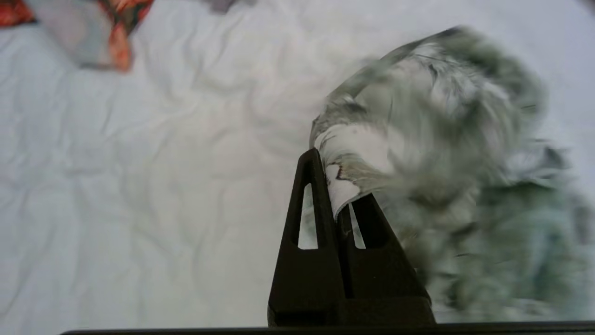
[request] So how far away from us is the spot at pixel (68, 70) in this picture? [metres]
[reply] Roughly 0.459 m.
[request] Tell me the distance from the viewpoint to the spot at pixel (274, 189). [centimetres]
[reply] It's 37.6 cm away.
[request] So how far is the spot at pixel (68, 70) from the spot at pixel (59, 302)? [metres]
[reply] About 0.340 m.
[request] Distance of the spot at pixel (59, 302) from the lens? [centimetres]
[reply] Looks like 33.6 cm.
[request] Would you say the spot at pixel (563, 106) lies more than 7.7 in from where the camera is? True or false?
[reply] true
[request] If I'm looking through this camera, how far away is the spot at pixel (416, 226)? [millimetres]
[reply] About 330 mm.
